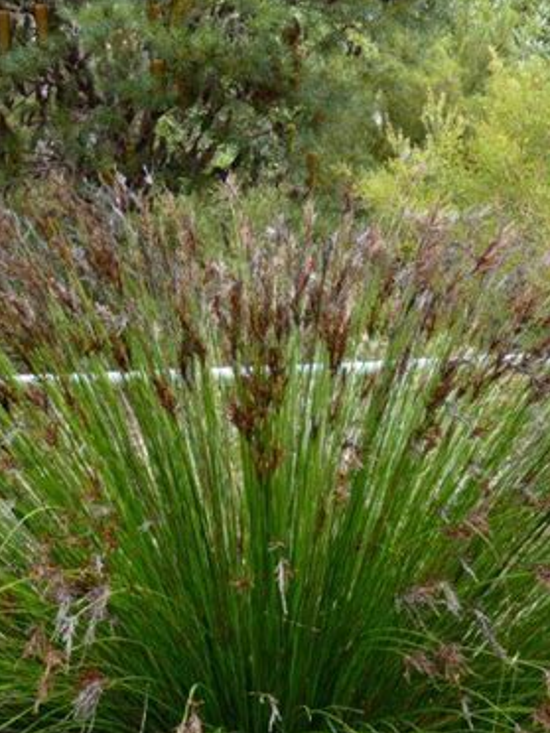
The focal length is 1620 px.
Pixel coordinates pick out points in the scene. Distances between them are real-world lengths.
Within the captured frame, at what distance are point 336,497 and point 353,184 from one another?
6.18 m

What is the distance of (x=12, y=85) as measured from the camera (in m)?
8.42

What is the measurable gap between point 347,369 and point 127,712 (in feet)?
2.08

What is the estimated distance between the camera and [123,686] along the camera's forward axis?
2495mm

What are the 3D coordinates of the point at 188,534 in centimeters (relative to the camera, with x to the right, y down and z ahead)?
(-13, 26, 247)

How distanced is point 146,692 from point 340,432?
49 centimetres

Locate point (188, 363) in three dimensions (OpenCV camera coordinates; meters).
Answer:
(-0.13, 0.00, 2.50)

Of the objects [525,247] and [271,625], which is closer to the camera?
[271,625]

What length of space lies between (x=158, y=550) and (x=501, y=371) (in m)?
0.60

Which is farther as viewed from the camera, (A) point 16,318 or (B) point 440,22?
(B) point 440,22

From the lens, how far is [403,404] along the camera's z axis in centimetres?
256

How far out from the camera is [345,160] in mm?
9279

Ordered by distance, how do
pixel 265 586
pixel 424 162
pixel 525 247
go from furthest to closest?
pixel 424 162 → pixel 525 247 → pixel 265 586

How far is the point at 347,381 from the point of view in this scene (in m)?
2.57

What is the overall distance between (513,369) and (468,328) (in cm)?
14

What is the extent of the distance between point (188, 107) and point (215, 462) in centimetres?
613

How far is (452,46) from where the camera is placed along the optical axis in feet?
40.3

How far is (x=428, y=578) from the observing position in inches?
95.4

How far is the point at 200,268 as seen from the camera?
2667 mm

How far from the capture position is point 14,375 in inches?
102

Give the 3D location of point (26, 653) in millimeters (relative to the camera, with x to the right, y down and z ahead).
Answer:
(-322, 372, 2103)

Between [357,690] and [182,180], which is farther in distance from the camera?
[182,180]

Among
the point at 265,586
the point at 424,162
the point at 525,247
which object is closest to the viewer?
the point at 265,586
